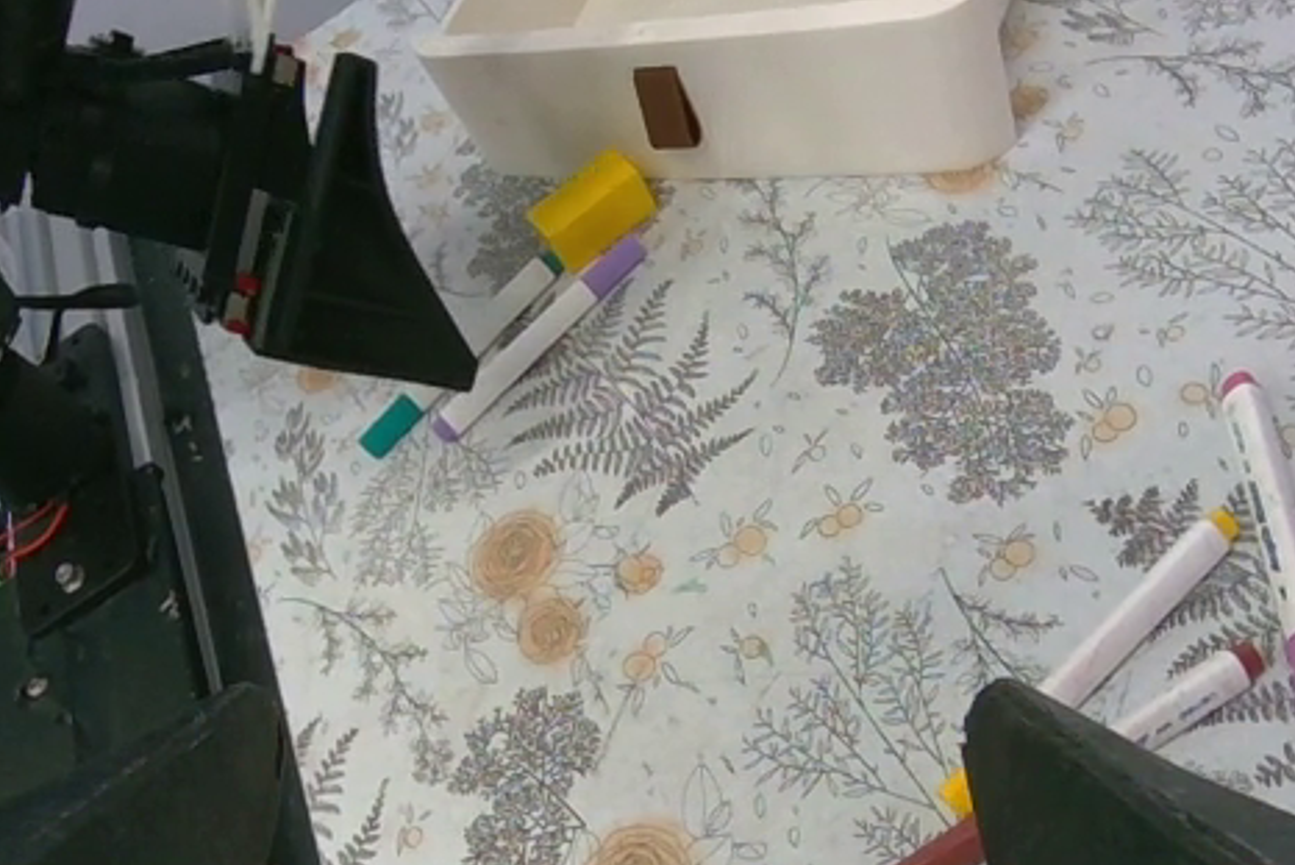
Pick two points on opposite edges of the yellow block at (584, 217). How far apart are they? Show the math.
Actual size ≈ 5.3 cm
Opposite edges: (546, 246), (641, 174)
Size in pixels = √((641 − 546)² + (246 − 174)²) = 119 px
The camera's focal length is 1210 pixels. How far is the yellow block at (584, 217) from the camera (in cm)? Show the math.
Depth = focal length × actual size ÷ size in pixels = 1210 × 5.3 ÷ 119 = 53.9 cm
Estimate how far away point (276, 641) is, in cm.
50.9
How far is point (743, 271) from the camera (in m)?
0.507
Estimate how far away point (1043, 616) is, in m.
0.381
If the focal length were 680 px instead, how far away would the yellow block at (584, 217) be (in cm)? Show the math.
Depth = focal length × actual size ÷ size in pixels = 680 × 5.3 ÷ 119 = 30.3 cm
